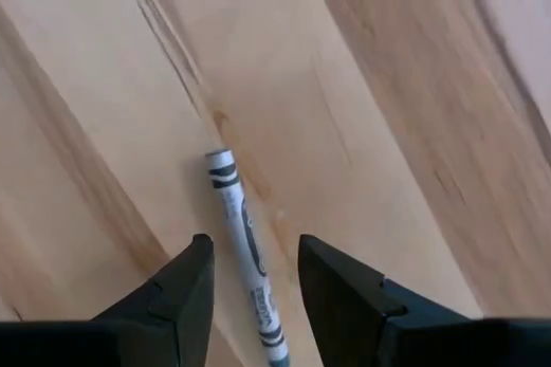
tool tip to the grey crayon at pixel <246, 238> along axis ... 0.8 centimetres
